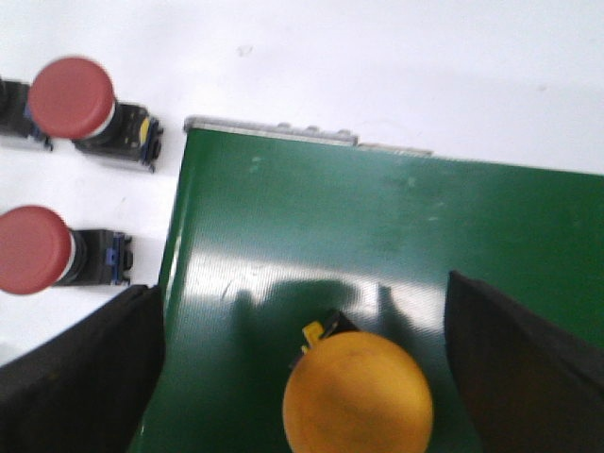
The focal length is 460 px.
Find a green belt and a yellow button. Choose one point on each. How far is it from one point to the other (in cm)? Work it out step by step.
Green belt: at (396, 245), depth ≈ 19.8 cm
Yellow button: at (358, 401), depth ≈ 12.6 cm
Offset in the image plane ≈ 4.4 cm
Depth offset = 19.8 - 12.6 = 7.2 cm
Total distance = √(offset in the image plane² + depth offset²) = √(4.4² + 7.2²) = 8.4 cm
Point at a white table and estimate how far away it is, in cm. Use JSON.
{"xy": [377, 66], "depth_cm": 28.7}
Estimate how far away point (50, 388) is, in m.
0.07
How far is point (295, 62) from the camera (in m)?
0.29
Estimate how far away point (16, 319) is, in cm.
26.7
